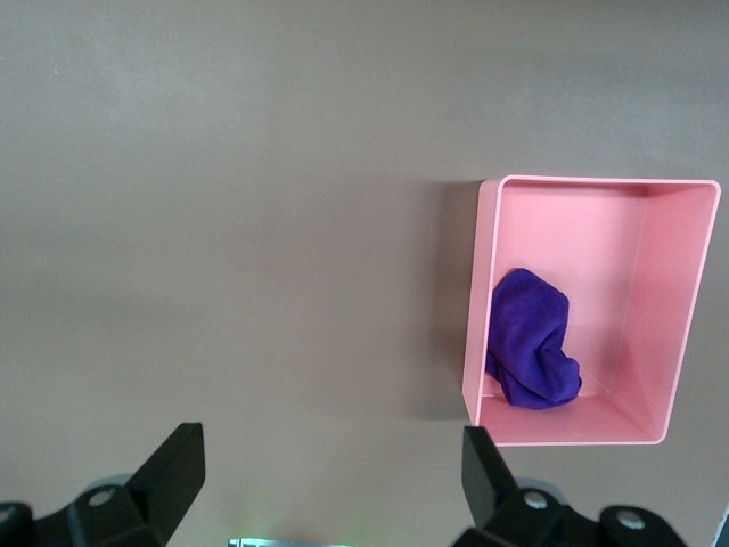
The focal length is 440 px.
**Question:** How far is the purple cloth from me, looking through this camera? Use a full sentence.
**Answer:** In this image, the depth of the purple cloth is roughly 22.4 inches.

